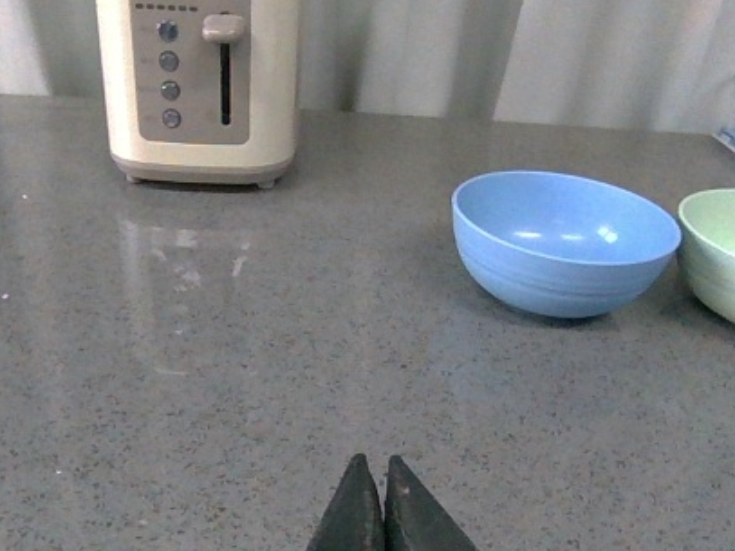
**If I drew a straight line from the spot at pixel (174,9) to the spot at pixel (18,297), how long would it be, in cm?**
Around 22.5 centimetres.

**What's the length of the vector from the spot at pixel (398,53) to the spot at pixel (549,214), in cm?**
Around 35.5 centimetres.

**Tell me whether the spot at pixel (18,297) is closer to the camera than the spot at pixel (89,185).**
yes

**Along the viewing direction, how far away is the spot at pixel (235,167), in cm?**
Maybe 55.9 centimetres.

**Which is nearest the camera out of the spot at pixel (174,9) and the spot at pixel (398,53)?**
Looks like the spot at pixel (174,9).

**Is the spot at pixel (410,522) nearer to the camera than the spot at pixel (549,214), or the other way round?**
The nearer one is the spot at pixel (410,522).

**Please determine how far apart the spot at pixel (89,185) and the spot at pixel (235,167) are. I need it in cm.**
Close to 13.0 centimetres.

